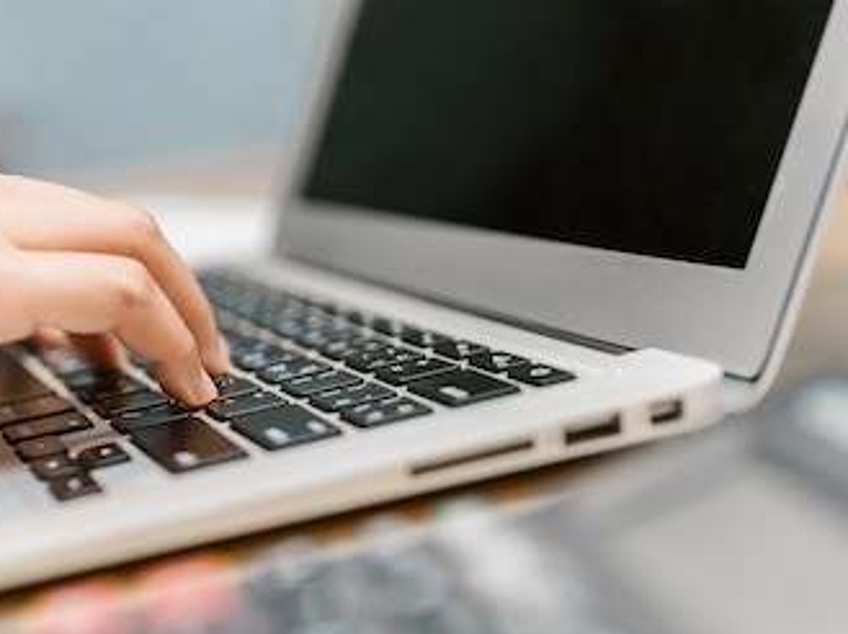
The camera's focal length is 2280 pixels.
1. What's your best estimate of how long the port slot located at (475, 457) is? (in centimeters) Use a full sentence.
The true length of the port slot located at (475, 457), not its pixel size, is 2.7 cm.
2. What's the depth of the port slot located at (475, 457) in this frame? (in centimeters) Use a full sentence.
The depth of the port slot located at (475, 457) is 49.5 cm.
3. What's the camera depth reading for the laptop keyboard located at (253, 403)? (in centimeters) Use a full sentence.
The estimated depth of the laptop keyboard located at (253, 403) from the camera is 54.9 cm.
